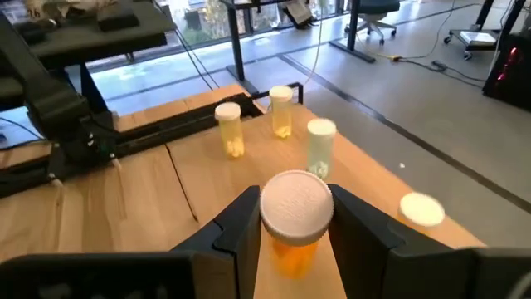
Which of the white cap at 295,196 or the yellow bottle at 227,109 would a ball rolled straight from the camera at constant speed take longer to hit, if aimed at each in turn?

the yellow bottle

Printing this photo line by line beginning at the top, would the white cap at 295,196 start printing later than the yellow bottle at 227,109?

yes

With equal real widths, which would appear wider in the image: the yellow bottle at 227,109 or the white cap at 295,196?

the white cap

